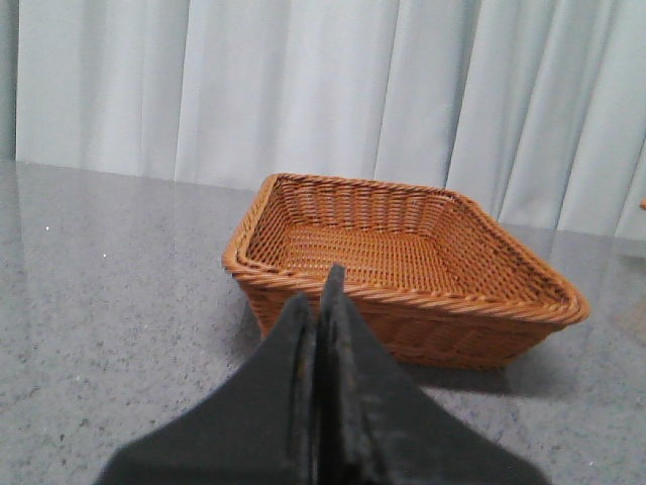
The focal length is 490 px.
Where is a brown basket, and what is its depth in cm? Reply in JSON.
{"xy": [436, 278], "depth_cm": 48.4}
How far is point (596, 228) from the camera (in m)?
0.806
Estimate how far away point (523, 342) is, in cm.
32.1
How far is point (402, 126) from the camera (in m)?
0.761
